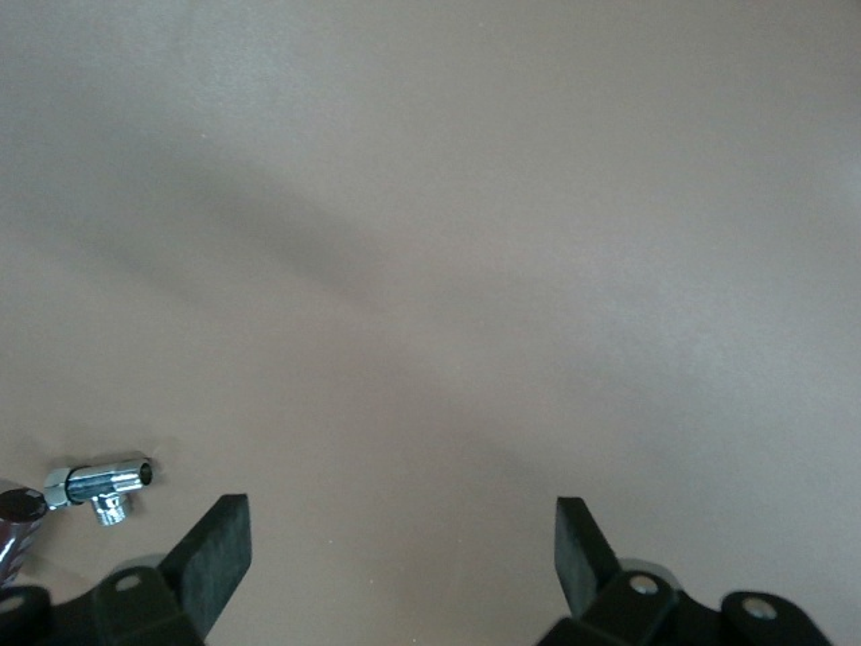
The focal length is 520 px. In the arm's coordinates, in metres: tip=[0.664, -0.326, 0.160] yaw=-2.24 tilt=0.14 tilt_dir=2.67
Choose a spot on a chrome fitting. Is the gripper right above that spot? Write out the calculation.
Chrome fitting: pixel (101, 479)
Where the gripper would land: (409, 371)
Gap right in the picture ≈ -0.191 m
Gap up in the picture ≈ -0.060 m
Picture right, in the arm's axes = (cos(yaw), sin(yaw)) = (cos(-2.24), sin(-2.24)) = (-0.620, -0.784)
Picture up, in the arm's axes = (-sin(yaw), cos(yaw)) = (0.784, -0.620)
Move = gap right · picture right + gap up · picture up = -0.191 · (-0.620, -0.784) + (-0.060) · (0.784, -0.620) = (0.071, 0.187) m
Target = tip + move = (0.664, -0.326) + (0.071, 0.187) = (0.735, -0.139) m
Distance to move = √(0.071² + 0.187²) = 0.200 m
Lined up (within 0.02 m)? 0.200 ≥ 0.02, so no
